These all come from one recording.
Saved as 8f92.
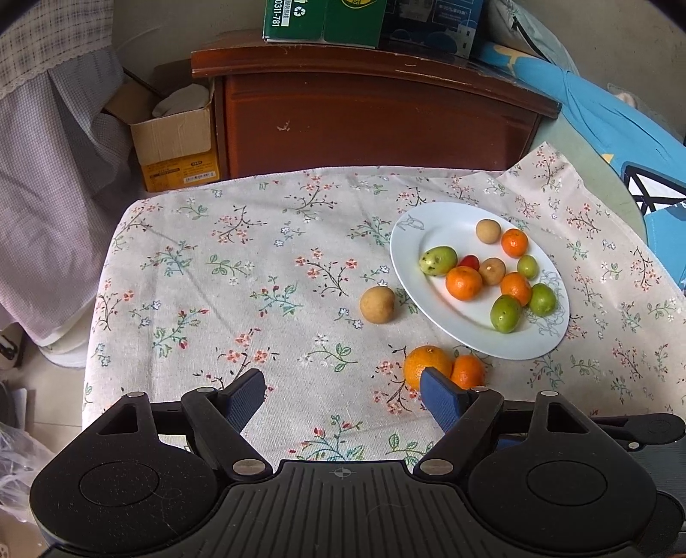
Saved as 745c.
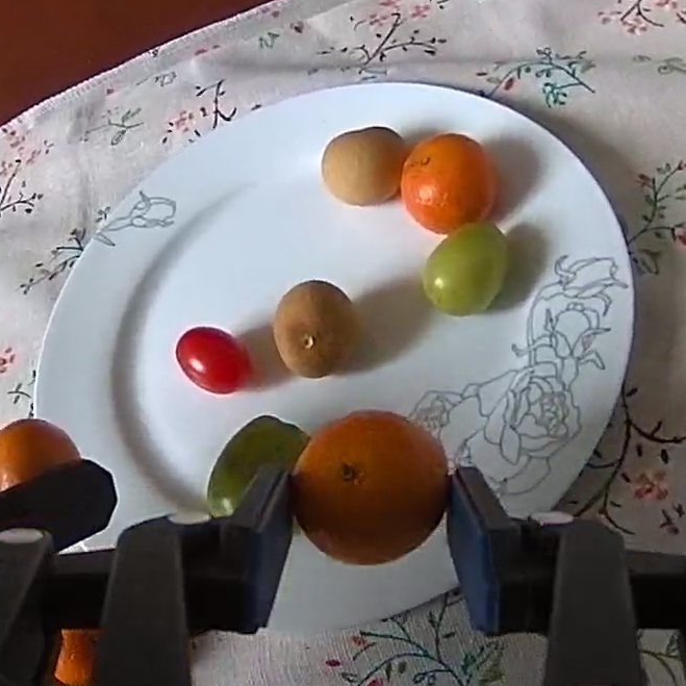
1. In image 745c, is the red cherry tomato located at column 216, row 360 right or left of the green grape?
left
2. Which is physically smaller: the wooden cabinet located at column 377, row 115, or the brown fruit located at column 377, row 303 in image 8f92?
the brown fruit
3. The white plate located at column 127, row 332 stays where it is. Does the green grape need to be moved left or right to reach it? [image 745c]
left
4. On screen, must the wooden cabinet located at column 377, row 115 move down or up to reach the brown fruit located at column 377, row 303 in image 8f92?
down
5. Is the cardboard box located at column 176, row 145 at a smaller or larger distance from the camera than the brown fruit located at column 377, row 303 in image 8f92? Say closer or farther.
farther
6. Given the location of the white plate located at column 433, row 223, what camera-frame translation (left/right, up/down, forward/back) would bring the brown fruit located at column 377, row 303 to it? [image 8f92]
right 2.8 in / up 3.3 in / forward 3.6 in
